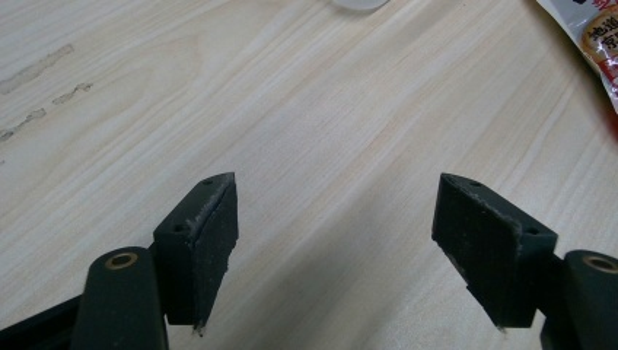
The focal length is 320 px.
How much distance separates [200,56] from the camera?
6.51 inches

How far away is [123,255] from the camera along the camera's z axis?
0.217 feet

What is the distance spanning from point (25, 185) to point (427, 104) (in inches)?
7.53

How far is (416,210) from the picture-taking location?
0.14 m

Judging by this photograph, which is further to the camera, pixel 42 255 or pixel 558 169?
pixel 558 169

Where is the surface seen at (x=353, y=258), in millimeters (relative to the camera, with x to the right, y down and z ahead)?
(19, 35, 134)

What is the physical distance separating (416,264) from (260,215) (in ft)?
0.23

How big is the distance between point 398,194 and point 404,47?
0.09 meters

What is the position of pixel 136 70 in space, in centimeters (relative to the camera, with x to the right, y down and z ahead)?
(-8.7, -5.3, 15.9)

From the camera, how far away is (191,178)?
14.1cm

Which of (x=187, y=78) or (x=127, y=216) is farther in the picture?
(x=187, y=78)

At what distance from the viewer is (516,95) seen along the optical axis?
0.571 feet

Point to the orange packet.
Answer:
(591,37)

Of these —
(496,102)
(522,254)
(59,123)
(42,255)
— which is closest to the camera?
(522,254)

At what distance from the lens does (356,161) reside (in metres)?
0.15

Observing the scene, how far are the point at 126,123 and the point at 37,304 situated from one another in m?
0.08

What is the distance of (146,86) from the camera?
6.15 inches

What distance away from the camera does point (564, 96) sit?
0.579ft
